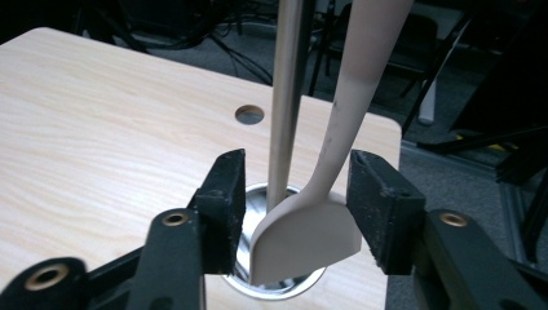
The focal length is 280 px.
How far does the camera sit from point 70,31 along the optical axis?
1292 mm

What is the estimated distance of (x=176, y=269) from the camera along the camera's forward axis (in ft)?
0.169

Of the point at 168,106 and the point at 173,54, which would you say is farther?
the point at 173,54

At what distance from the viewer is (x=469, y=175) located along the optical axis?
119.4 cm

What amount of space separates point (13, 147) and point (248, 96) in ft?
1.193

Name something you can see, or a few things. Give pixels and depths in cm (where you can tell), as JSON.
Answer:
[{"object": "beige spatula", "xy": [304, 235]}, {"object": "slim pole", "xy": [288, 97], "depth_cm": 17.4}]

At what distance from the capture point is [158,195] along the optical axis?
0.373 m

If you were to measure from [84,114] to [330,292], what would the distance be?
0.458 meters

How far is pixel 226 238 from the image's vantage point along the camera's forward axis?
7.4 centimetres

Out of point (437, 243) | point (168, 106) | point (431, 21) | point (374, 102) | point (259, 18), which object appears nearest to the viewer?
point (437, 243)

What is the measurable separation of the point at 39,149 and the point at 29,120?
0.073 m

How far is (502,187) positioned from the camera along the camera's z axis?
1152 mm

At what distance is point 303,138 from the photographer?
0.450 metres

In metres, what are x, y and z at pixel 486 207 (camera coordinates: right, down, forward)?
(0.839, 0.208, 1.097)

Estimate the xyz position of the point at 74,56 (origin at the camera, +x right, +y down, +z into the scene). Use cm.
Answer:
(-39.9, -19.8, 55.8)

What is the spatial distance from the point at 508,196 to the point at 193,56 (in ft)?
5.474

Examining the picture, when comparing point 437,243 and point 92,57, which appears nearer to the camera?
point 437,243

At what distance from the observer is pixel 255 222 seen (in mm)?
348
